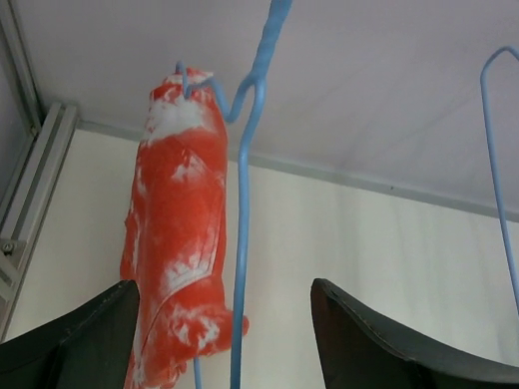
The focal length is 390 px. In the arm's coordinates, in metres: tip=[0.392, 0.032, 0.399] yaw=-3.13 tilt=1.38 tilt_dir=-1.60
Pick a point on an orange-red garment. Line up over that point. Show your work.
Orange-red garment: at (177, 234)
Going straight down, the gripper lands at: (191, 348)
Error right in the picture ≈ -0.014 m
Error up in the picture ≈ 0.075 m
Picture right, in the arm's axes = (cos(yaw), sin(yaw)) = (cos(-3.13), sin(-3.13)) = (-1.000, -0.012)
Picture up, in the arm's axes = (-sin(yaw), cos(yaw)) = (0.012, -1.000)
Move = error right × picture right + error up × picture up = -0.014 × (-1.000, -0.012) + 0.075 × (0.012, -1.000) = (0.015, -0.075) m
Target = tip + move = (0.392, 0.032) + (0.015, -0.075) = (0.407, -0.043) m
Distance to move = √(0.015² + (-0.075)²) = 0.076 m
Lined up to begin with (within 0.02 m)? 0.076 ≥ 0.02, so no
